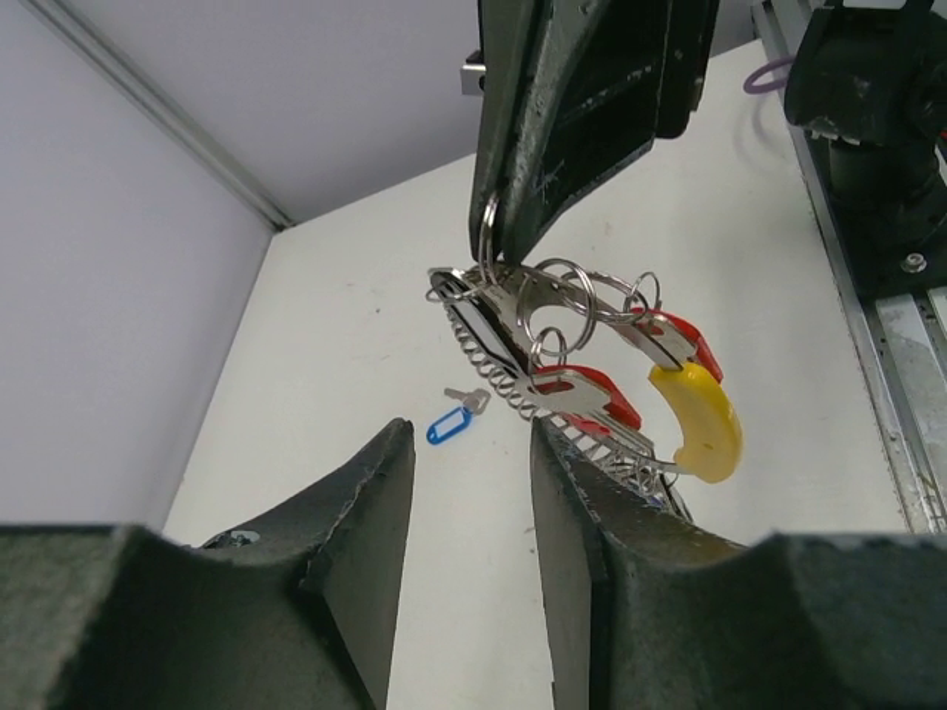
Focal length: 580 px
fingertip-to-blue-tagged key at (475, 400) distance: 37.8 centimeters
